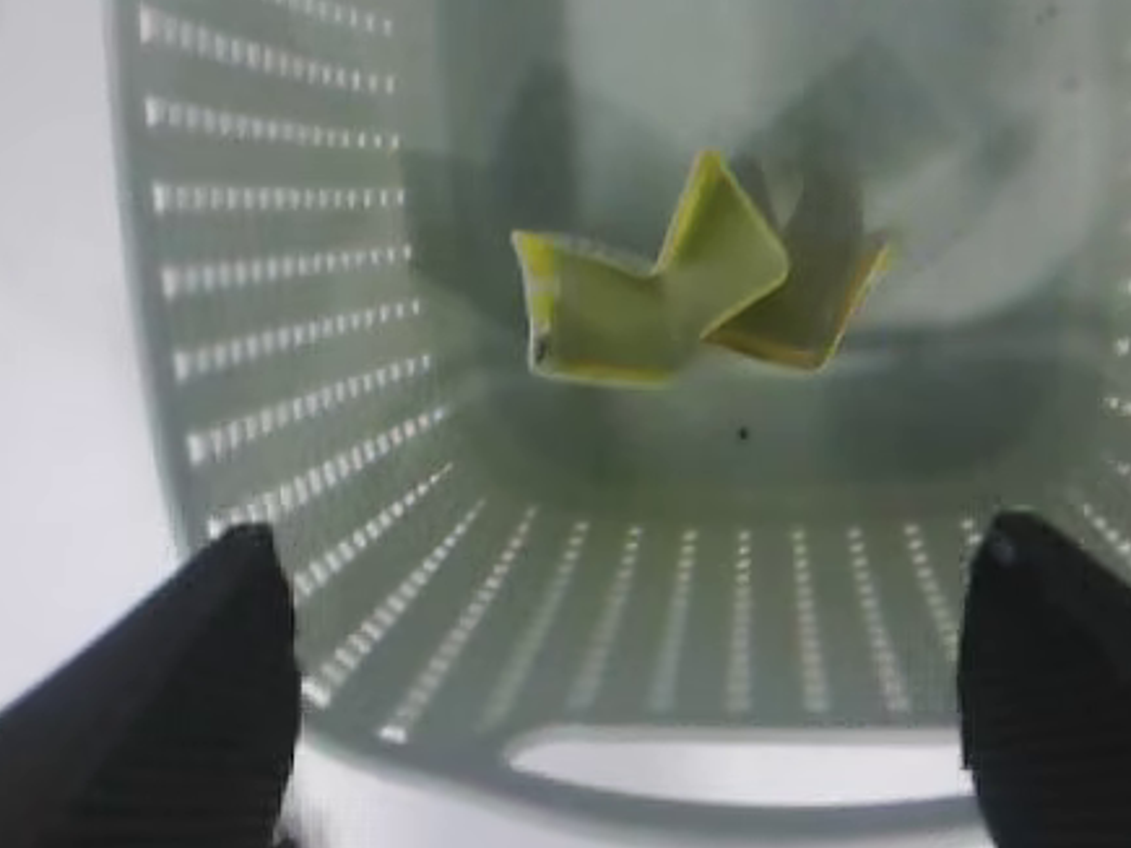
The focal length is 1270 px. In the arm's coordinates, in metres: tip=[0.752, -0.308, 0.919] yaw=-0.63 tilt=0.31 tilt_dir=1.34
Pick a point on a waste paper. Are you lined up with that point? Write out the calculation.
Waste paper: at (679, 284)
Going straight down, the gripper lands at: (677, 370)
Error right in the image ~ 0.001 m
Error up in the image ~ 0.014 m
Image right, in the arm's axes = (cos(yaw), sin(yaw)) = (cos(-0.63), sin(-0.63)) = (0.808, -0.589)
Image up, in the arm's axes = (-sin(yaw), cos(yaw)) = (0.589, 0.808)
Move = error right * image right + error up * image up = 0.001 * (0.808, -0.589) + 0.014 * (0.589, 0.808) = (0.009, 0.011) m
New position = tip + move = (0.752, -0.308) + (0.009, 0.011) = (0.761, -0.297) m
Length of the move = sqrt(0.009**2 + 0.011**2) = 0.014 m
Lined up (within 0.02 m)? 0.014 < 0.02, so yes
